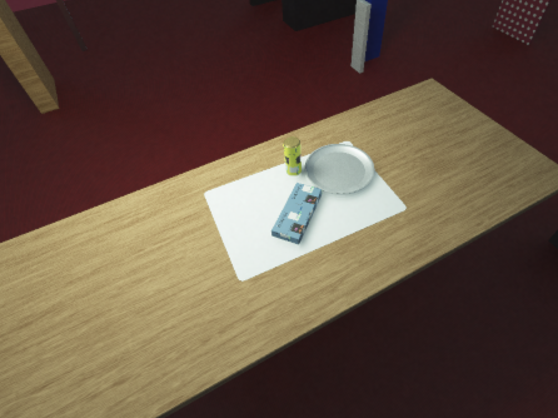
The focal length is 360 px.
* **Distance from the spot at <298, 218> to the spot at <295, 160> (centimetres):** 19.9
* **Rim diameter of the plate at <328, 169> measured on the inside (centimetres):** 22.1
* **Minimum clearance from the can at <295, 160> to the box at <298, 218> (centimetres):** 5.1
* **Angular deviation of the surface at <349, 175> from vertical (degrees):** 90
